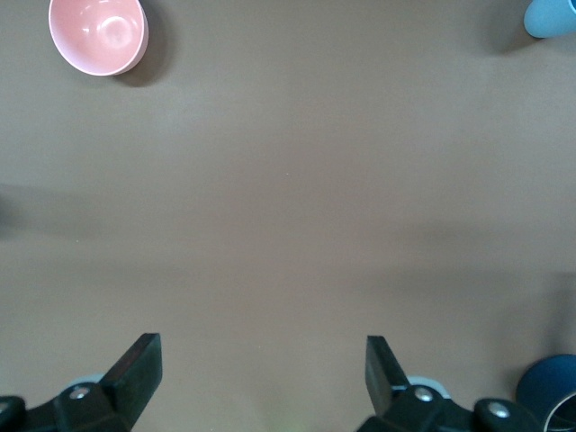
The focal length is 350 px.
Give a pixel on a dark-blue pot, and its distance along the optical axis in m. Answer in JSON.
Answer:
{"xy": [551, 391], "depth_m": 0.542}

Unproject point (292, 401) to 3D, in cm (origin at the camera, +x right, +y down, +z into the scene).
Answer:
(0.5, 34.5, 64.7)

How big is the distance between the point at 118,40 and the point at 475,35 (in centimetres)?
53.0

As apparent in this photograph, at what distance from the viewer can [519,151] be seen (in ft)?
1.746

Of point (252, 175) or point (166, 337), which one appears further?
point (166, 337)

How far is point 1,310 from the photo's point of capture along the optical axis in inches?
25.32

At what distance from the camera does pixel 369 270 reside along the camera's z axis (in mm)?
585

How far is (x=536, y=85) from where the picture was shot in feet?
1.679

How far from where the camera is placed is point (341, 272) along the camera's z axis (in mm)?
589

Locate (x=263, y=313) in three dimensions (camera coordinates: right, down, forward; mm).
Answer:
(-47, 169, 613)

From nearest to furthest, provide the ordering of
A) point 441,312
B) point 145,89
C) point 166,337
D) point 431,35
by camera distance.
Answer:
point 431,35
point 145,89
point 441,312
point 166,337

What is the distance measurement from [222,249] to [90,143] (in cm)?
27.8

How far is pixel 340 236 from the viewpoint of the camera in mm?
576

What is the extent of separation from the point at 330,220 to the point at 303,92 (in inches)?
8.07

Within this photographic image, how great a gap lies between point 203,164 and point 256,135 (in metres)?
0.099

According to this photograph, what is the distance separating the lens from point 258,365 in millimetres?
635

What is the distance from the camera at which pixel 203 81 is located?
538 millimetres

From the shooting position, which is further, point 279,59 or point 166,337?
point 166,337
